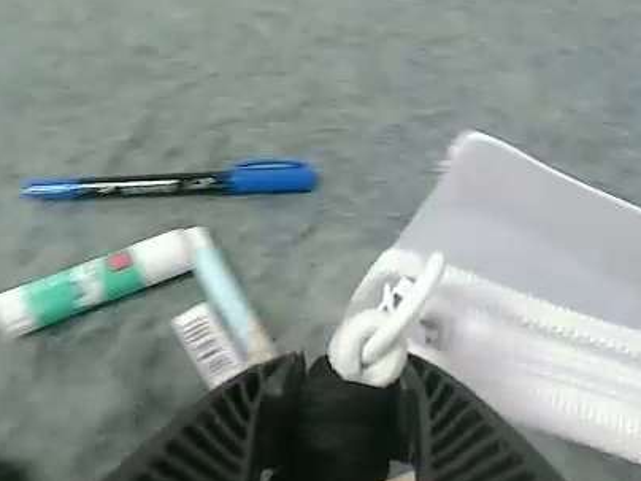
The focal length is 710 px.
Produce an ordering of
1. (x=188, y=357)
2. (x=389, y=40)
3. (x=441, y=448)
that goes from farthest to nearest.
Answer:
(x=389, y=40) > (x=188, y=357) > (x=441, y=448)

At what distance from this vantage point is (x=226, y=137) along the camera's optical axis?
420 mm

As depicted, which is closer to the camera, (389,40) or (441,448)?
(441,448)

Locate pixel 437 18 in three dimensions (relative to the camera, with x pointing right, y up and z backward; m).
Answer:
(0.078, 0.150, -0.474)

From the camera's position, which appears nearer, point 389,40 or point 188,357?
point 188,357

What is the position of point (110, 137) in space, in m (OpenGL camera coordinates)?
(-0.119, 0.059, -0.422)

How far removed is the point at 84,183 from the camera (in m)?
0.393

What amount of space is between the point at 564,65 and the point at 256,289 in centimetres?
25.3

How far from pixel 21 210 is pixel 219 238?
0.354 ft

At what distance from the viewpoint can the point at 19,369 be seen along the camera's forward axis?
0.341 m

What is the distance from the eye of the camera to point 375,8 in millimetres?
478

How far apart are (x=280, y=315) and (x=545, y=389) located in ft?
0.691

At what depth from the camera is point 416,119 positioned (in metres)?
0.425

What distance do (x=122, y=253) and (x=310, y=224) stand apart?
0.095 meters

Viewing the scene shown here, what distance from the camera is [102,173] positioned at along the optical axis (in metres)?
0.407

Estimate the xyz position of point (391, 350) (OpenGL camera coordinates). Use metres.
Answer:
(0.013, -0.020, -0.128)

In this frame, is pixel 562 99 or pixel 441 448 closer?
pixel 441 448

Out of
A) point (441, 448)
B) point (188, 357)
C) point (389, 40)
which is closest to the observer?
point (441, 448)

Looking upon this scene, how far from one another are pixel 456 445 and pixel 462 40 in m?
0.403

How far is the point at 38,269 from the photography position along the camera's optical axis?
372 millimetres

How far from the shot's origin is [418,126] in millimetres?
421

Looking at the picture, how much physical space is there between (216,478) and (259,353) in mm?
224

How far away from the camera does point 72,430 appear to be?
0.322 m
